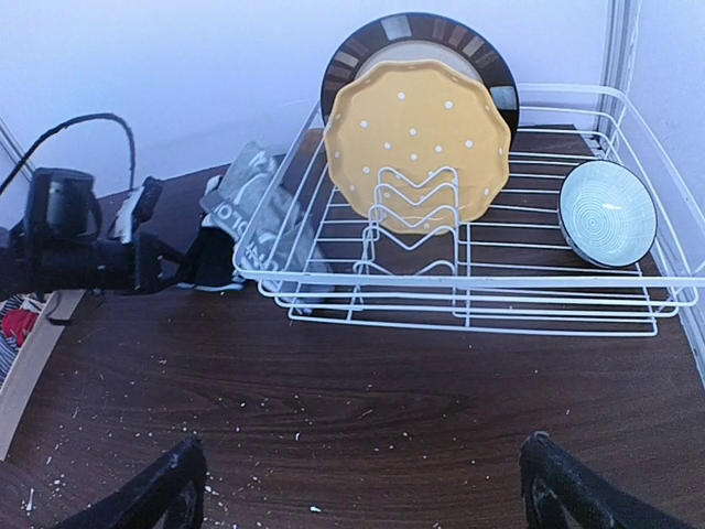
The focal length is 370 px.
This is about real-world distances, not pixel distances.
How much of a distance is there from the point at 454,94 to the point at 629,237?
231 mm

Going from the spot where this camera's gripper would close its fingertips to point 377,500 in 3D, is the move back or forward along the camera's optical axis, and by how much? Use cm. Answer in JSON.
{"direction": "forward", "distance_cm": 16.5}

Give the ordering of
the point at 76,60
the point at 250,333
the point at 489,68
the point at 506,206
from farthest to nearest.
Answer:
1. the point at 76,60
2. the point at 506,206
3. the point at 250,333
4. the point at 489,68

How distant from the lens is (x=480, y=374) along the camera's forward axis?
0.309 metres

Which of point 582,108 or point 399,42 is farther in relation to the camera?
point 582,108

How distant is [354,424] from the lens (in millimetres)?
305

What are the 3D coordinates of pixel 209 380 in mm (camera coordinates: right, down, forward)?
(-155, 125, 360)

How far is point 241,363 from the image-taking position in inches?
14.42

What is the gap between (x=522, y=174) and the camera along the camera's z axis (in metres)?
0.449

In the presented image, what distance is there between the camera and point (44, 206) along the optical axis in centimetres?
24.9

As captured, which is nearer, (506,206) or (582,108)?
(506,206)

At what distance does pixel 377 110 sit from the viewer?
363 millimetres

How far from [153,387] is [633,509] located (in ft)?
1.433

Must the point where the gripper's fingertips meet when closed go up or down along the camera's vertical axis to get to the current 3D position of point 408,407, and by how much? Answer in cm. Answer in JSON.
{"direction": "down", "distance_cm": 7.0}

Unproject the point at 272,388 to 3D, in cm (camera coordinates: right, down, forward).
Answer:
(-8.2, 12.2, 34.2)

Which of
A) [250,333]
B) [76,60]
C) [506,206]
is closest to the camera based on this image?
[250,333]

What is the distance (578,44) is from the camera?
41.9 centimetres

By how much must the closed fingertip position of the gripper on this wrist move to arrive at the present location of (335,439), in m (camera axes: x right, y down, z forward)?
(-0.021, 0.098, 0.206)

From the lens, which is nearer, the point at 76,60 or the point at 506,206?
the point at 506,206

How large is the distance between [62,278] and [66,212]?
61 millimetres

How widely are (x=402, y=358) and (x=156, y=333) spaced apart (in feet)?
0.990

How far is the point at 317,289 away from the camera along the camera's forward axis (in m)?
0.402

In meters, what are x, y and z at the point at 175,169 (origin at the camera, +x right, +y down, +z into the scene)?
(-0.354, -0.181, 0.655)

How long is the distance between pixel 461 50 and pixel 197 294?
16.41 inches

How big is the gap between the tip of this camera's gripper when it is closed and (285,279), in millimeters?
200

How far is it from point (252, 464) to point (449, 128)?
1.224 feet

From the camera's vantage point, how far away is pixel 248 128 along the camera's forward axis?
584 millimetres
